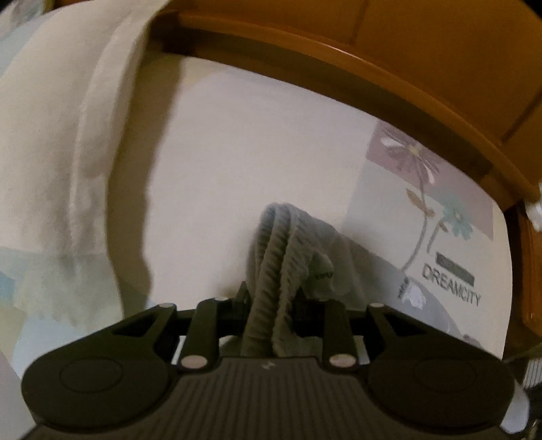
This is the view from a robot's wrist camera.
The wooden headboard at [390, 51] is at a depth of ten inches.
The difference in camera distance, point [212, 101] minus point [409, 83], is three inches.
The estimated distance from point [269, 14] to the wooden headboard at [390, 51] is eight inches.
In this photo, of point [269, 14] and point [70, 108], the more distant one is point [269, 14].
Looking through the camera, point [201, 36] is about fourteen inches away.
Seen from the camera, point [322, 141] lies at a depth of thirteen inches.
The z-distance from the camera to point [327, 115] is fourteen inches.
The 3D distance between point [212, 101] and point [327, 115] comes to seven inches.
